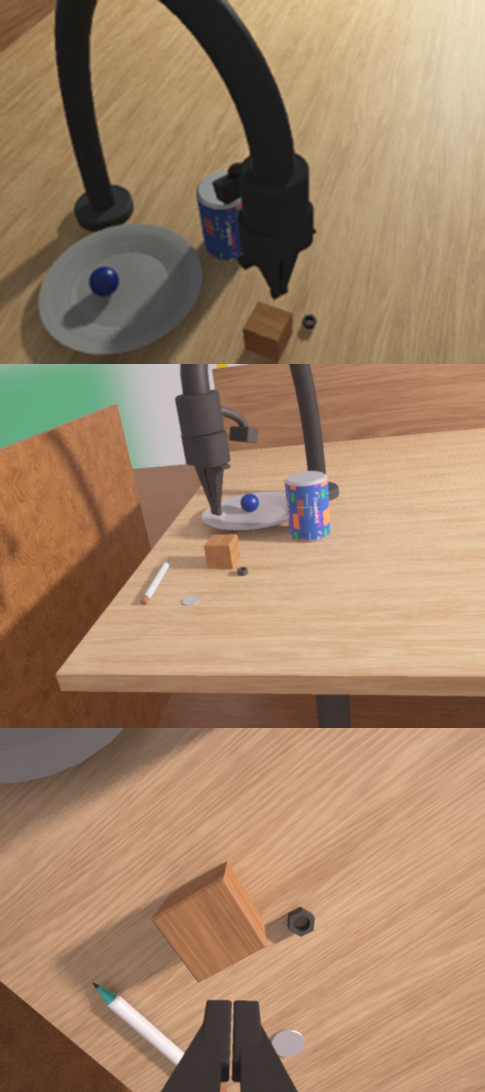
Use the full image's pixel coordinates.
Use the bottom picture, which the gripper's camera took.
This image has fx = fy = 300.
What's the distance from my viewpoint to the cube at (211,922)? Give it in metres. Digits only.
0.156
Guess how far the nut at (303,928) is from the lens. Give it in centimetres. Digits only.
20.1
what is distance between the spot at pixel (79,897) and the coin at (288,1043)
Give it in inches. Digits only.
7.2
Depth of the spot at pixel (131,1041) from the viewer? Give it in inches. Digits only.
9.2
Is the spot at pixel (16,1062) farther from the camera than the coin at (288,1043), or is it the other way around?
spot at pixel (16,1062)
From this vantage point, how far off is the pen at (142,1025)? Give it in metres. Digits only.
0.219
